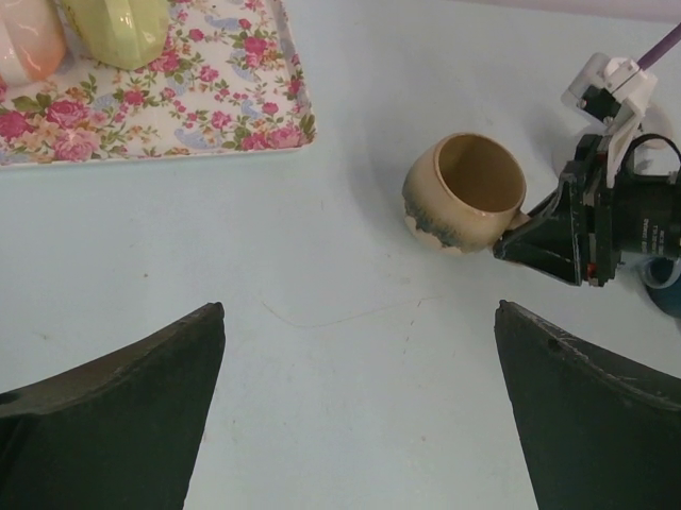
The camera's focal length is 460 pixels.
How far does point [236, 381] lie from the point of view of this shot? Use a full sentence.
The distance between the lens and point [236, 381] is 0.352 m.
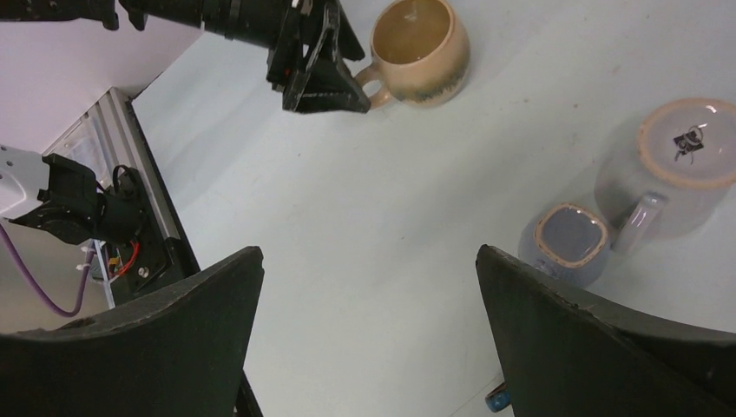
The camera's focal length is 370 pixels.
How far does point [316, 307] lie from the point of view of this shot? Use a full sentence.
The distance between the lens and point [316, 307] is 0.409 m.
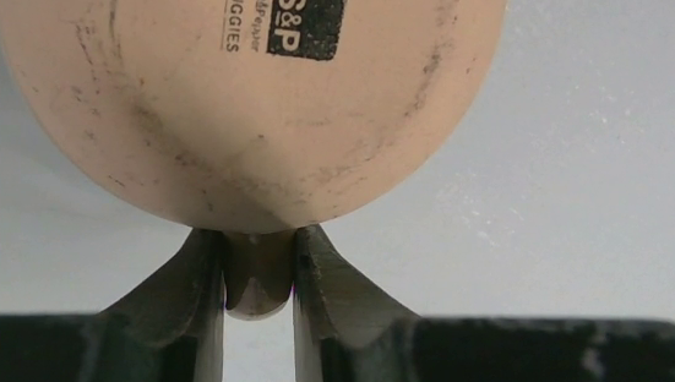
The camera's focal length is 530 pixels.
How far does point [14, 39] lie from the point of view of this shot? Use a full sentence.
The distance between the lens and point [14, 39] is 0.080 m.
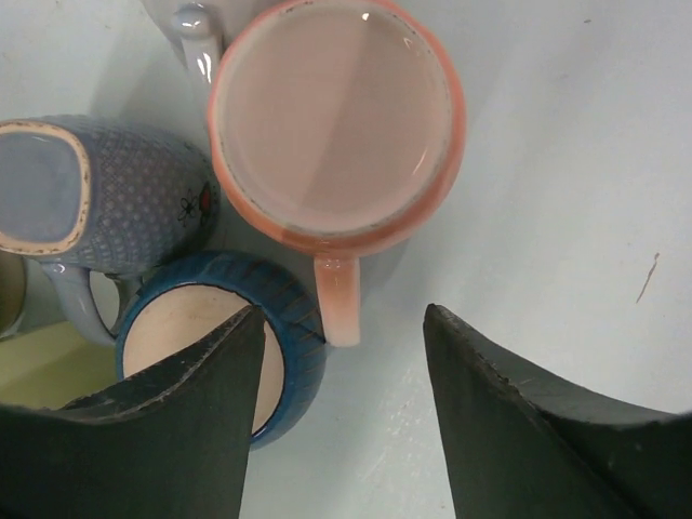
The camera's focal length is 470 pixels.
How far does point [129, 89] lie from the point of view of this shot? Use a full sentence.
The distance between the lens and point [129, 89] is 0.231 m.
